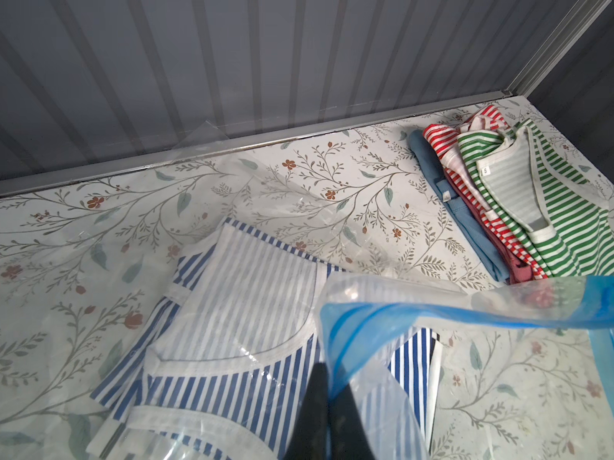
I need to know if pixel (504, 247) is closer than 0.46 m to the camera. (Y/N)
Y
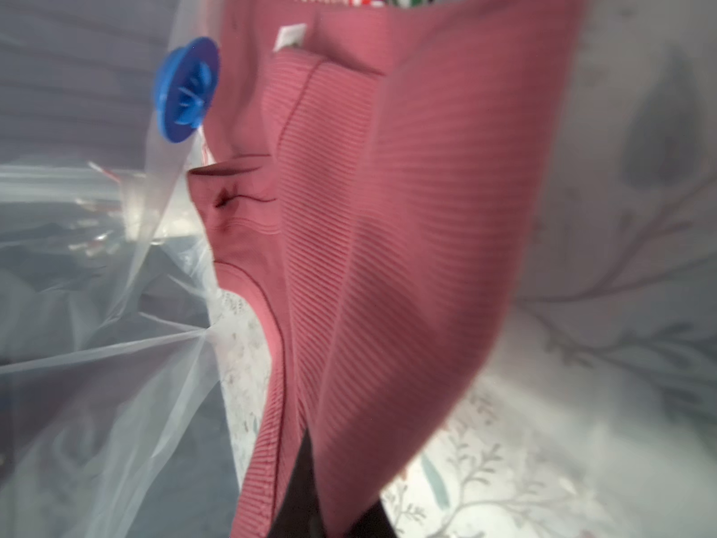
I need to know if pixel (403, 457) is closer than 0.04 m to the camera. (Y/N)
N
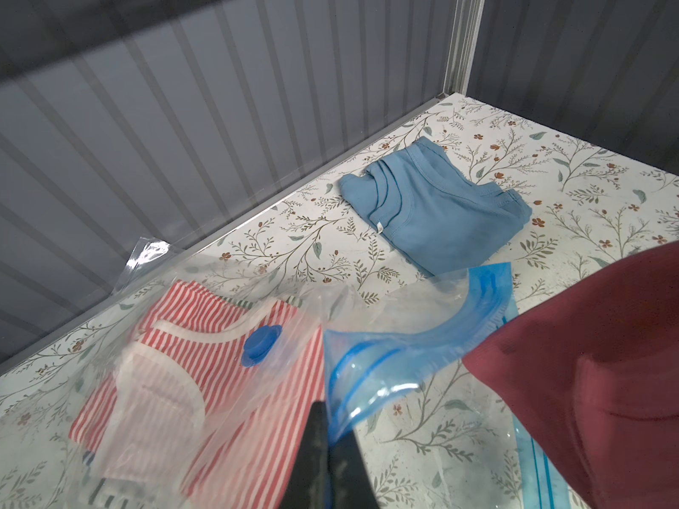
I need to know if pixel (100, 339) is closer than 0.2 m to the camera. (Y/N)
N
